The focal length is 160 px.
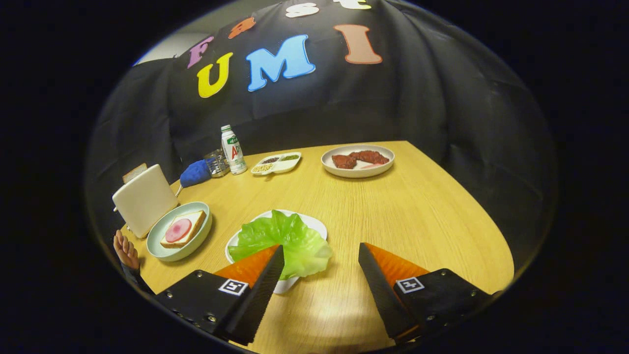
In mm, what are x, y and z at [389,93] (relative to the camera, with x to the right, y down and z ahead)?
(277, -411, 504)

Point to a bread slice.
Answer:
(133, 171)

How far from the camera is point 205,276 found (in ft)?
0.20

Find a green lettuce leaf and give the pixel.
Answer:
(282, 241)

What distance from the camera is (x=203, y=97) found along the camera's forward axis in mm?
612

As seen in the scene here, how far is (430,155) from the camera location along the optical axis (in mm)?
585

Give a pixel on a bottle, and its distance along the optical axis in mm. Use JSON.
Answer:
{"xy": [232, 149], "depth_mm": 494}

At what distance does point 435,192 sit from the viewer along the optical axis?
0.24 m

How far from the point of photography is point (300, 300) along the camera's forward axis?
118 millimetres

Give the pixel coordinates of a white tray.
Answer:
[317,226]

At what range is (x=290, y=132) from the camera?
2.193 feet

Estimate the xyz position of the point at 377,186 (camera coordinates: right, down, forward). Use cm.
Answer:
(11.3, 0.8, 30.9)

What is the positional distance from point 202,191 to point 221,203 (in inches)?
7.89

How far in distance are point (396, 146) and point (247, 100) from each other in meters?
0.70

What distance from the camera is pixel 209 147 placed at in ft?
2.54

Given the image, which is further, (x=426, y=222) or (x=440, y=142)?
(x=440, y=142)

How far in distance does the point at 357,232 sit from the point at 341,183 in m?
0.17

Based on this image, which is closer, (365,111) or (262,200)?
(262,200)

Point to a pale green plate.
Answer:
(159, 248)

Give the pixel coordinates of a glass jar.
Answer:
(217,163)

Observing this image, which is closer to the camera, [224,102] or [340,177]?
[340,177]

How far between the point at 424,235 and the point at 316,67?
0.71 metres

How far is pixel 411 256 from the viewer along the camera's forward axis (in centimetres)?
14.3
